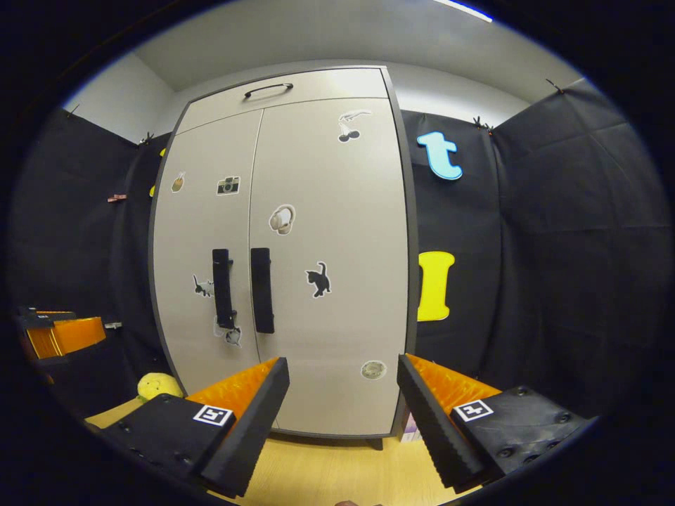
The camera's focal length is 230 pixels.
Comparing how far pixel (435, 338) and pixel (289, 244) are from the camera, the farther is pixel (435, 338).
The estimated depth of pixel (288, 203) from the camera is 34.6 centimetres.
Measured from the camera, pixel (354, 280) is 33.3 centimetres away.
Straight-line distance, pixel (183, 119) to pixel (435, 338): 123.9 centimetres.
